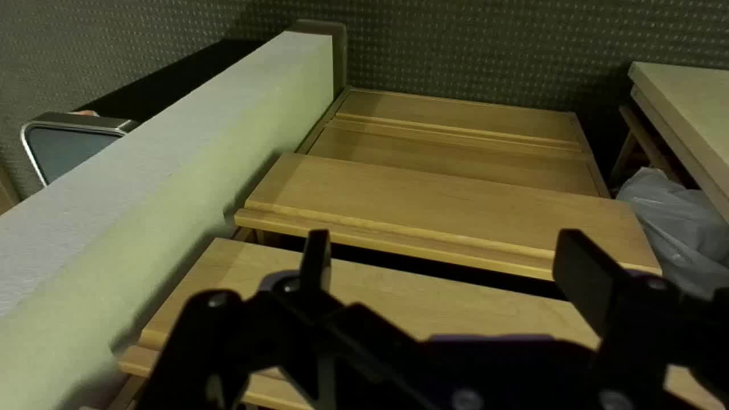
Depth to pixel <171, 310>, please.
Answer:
Estimated at 48.6 cm.
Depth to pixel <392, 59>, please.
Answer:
Estimated at 118.2 cm.
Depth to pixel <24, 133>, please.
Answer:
Estimated at 76.2 cm.
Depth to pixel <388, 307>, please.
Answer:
Estimated at 50.1 cm.
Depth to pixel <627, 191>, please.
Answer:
Estimated at 78.1 cm.
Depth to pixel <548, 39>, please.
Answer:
Estimated at 106.9 cm.
